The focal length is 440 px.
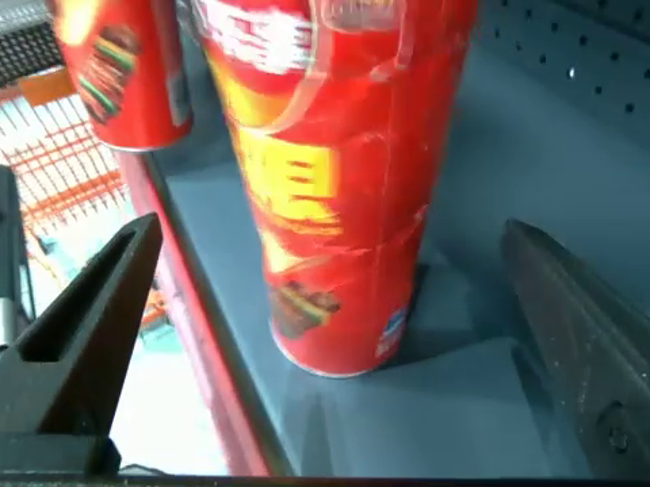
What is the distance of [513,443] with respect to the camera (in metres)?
0.199

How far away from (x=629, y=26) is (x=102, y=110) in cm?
32.7

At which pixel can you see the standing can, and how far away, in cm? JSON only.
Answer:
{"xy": [332, 203], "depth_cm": 12.0}

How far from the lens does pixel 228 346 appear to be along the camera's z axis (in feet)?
0.754

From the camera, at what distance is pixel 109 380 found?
0.085m

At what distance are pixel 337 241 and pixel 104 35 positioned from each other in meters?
0.183

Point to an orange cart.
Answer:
[49,203]

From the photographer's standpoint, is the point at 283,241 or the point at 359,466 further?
the point at 359,466

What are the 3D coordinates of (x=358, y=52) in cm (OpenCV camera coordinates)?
(0.6, -3.7, 8.6)

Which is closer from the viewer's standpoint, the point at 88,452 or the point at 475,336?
the point at 88,452

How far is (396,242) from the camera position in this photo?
141mm

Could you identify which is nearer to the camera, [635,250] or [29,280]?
[635,250]

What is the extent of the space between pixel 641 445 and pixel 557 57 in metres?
0.329

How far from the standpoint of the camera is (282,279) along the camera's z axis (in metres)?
0.161

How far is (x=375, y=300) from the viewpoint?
16.4cm

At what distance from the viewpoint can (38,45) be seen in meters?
0.600

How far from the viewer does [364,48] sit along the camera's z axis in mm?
86

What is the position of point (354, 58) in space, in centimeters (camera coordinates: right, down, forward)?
(0.6, -3.7, 8.7)
